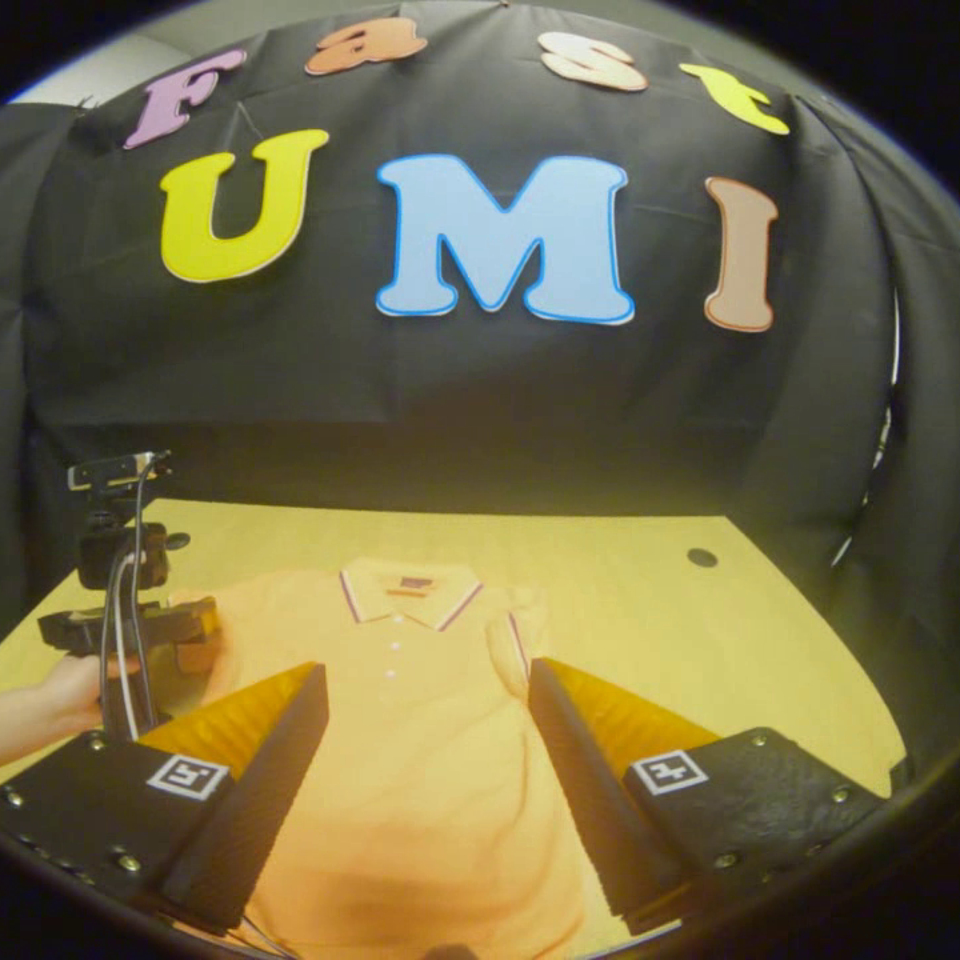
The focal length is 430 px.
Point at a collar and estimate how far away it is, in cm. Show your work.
Pixel: (410, 595)
Edges: (343, 589), (470, 600)
Apparent size = sqrt((470 - 343)^2 + (600 - 589)^2) = 127 px
Actual size: about 15.2 cm
Distance = focal length * actual size / apparent size = 430 * 15.2 / 127 = 51.5 cm
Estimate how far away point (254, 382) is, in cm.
59.1
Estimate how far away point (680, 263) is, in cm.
44.5
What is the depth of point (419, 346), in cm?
55.4
